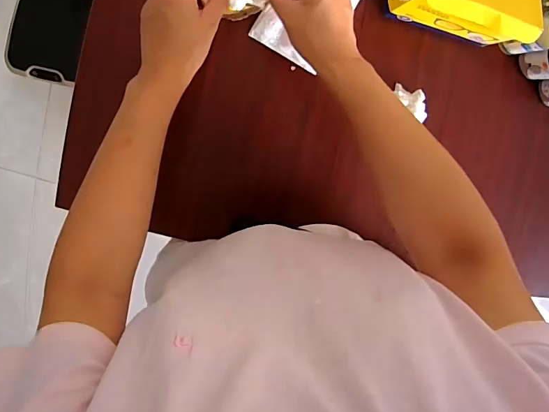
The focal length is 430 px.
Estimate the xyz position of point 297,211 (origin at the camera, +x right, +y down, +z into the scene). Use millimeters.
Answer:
(28, 7, 508)

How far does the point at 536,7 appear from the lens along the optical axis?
354mm

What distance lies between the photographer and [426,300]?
10.68 inches

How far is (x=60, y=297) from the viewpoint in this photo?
0.297 metres

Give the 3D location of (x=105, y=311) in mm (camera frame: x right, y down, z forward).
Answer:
(-125, 83, 304)

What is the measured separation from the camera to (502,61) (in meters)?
0.491

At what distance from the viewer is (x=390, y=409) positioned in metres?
0.196

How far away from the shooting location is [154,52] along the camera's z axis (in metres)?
0.343

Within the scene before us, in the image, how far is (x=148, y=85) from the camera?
1.108ft

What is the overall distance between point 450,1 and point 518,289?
0.260m

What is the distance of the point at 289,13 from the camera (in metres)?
0.356

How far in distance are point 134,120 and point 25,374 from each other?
216mm

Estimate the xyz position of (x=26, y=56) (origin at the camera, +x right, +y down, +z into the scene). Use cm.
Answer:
(-51.8, -30.5, 75.4)

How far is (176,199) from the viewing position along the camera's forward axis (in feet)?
1.609
